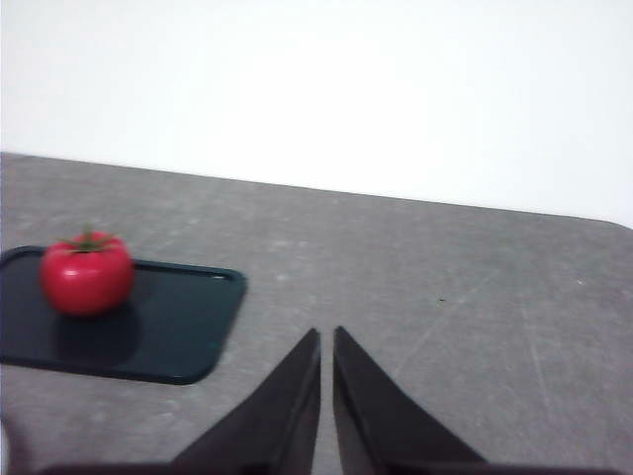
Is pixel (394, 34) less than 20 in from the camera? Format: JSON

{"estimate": false}

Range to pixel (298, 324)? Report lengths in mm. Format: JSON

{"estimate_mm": 451}

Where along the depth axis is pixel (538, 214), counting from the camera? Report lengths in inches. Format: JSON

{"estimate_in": 30.4}

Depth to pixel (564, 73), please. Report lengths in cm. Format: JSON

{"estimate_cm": 67.0}

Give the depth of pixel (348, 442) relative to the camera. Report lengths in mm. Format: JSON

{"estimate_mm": 96}

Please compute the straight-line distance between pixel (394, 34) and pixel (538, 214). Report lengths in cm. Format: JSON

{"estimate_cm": 38.9}

